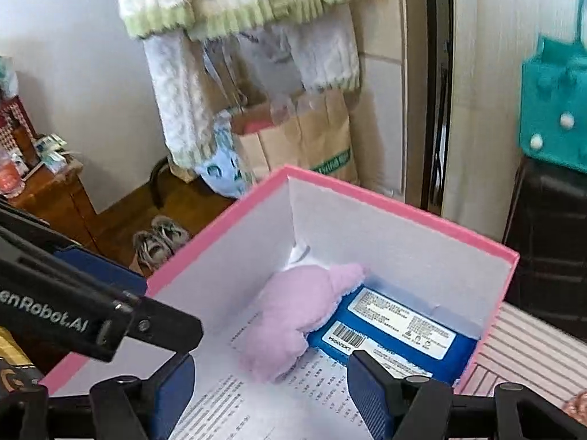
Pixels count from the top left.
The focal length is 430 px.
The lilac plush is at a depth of 33.5 cm.
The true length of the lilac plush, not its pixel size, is 10.1 cm.
